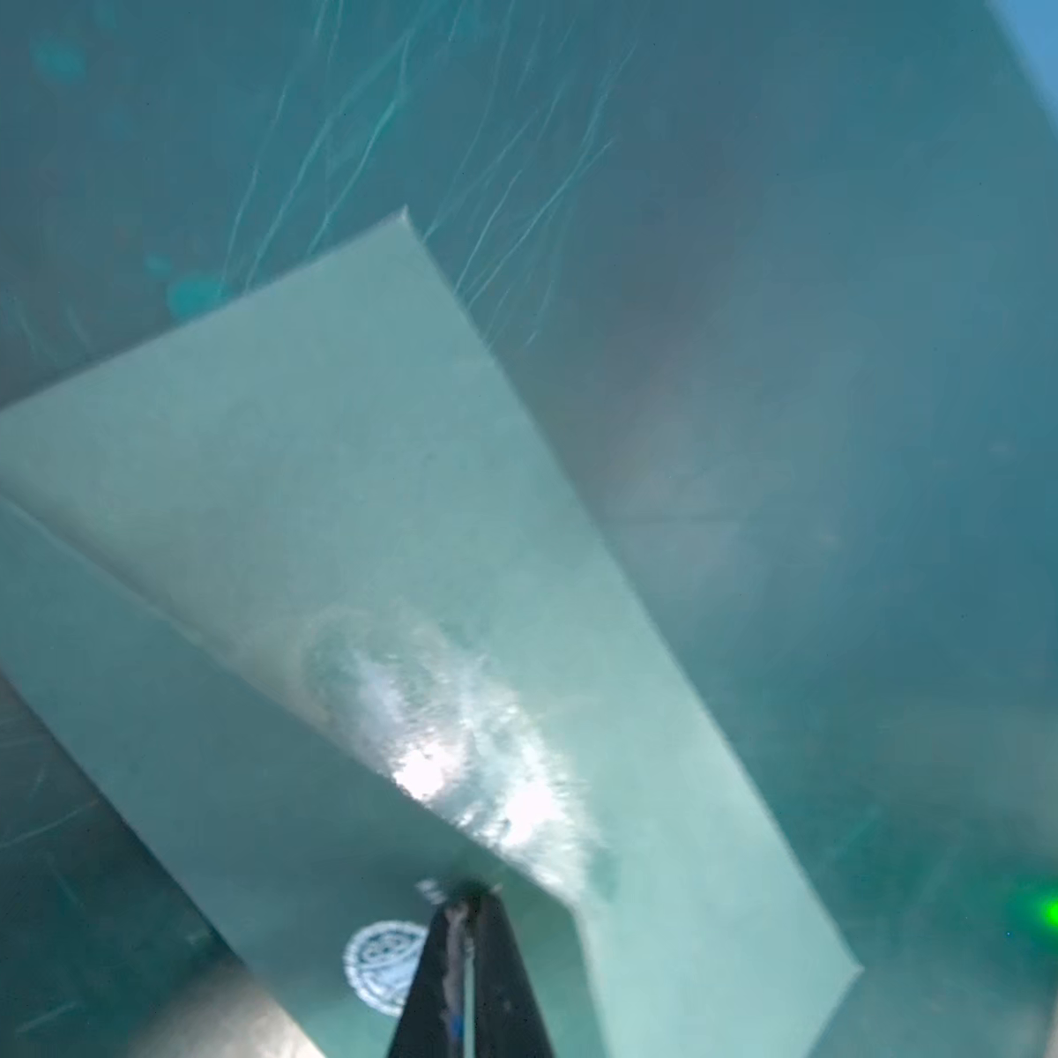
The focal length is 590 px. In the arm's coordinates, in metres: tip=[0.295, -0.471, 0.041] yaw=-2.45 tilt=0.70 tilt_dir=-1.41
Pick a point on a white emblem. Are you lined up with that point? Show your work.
White emblem: pixel (380, 961)
Where the gripper would land, going straight down: (417, 850)
Gap right in the image: about -0.007 m
Gap up in the image: about -0.018 m
Image right, in the arm's axes = (cos(yaw), sin(yaw)) = (cos(-2.45), sin(-2.45)) = (-0.770, -0.638)
Image up, in the arm's axes = (-sin(yaw), cos(yaw)) = (0.638, -0.770)
Move = gap right * image right + gap up * image up = -0.007 * (-0.770, -0.638) + (-0.018) * (0.638, -0.770) = (-0.006, 0.018) m
New position = tip + move = (0.295, -0.471) + (-0.006, 0.018) = (0.289, -0.453) m
Distance to move = sqrt((-0.006)^2 + 0.018^2) = 0.019 m
Lined up (within 0.02 m)? 0.019 < 0.02, so yes
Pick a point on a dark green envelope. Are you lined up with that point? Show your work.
Dark green envelope: pixel (322, 514)
Where the gripper would land, going straight down: (417, 850)
Gap right in the image: about -0.022 m
Gap up in the image: about 0.063 m
Image right, in the arm's axes = (cos(yaw), sin(yaw)) = (cos(-2.45), sin(-2.45)) = (-0.770, -0.638)
Image up, in the arm's axes = (-sin(yaw), cos(yaw)) = (0.638, -0.770)
Move = gap right * image right + gap up * image up = -0.022 * (-0.770, -0.638) + 0.063 * (0.638, -0.770) = (0.057, -0.034) m
New position = tip + move = (0.295, -0.471) + (0.057, -0.034) = (0.352, -0.505) m
Distance to move = sqrt(0.057^2 + (-0.034)^2) = 0.066 m
Lined up (within 0.02 m)? 0.066 >= 0.02, so no
